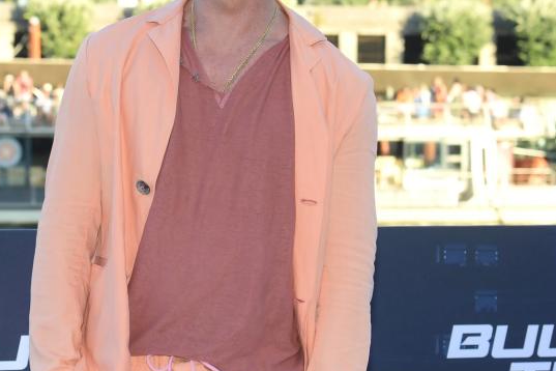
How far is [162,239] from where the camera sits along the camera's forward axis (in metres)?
2.87

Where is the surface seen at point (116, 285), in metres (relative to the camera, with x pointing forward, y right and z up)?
(2.85, -0.33, -0.20)

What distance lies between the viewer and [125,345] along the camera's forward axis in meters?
2.84

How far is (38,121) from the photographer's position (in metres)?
30.2

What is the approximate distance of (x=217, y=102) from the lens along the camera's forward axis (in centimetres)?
293

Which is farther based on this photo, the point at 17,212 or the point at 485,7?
the point at 485,7

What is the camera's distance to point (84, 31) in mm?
51695

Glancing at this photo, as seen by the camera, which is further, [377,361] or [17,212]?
[17,212]

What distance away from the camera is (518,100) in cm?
4192

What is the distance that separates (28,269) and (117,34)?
1.75m

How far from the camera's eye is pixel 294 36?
3009 millimetres

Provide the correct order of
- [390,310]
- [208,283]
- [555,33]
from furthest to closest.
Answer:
[555,33], [390,310], [208,283]

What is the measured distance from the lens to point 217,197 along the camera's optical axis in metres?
2.86

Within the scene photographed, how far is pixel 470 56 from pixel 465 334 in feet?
161

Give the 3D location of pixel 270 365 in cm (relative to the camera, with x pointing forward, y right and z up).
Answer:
(292, -2, -37)

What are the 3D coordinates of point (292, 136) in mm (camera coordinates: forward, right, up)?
(2931, 30, 102)

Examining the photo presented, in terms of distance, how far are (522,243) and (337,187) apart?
203 centimetres

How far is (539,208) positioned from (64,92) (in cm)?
2906

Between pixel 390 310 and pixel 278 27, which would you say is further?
pixel 390 310

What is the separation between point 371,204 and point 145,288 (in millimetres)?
525

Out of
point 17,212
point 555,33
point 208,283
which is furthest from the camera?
point 555,33

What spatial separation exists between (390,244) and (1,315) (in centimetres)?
132

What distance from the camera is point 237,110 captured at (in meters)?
2.91
